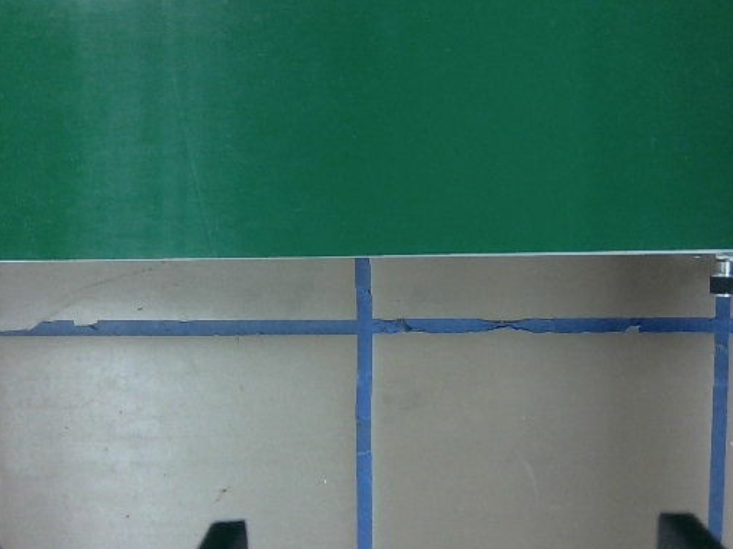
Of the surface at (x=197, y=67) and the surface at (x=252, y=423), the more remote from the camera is the surface at (x=252, y=423).
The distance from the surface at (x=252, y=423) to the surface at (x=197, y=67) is 22.9 centimeters.
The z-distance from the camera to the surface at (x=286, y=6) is 36.4 centimeters.
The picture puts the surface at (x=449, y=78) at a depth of 36.2 centimeters.
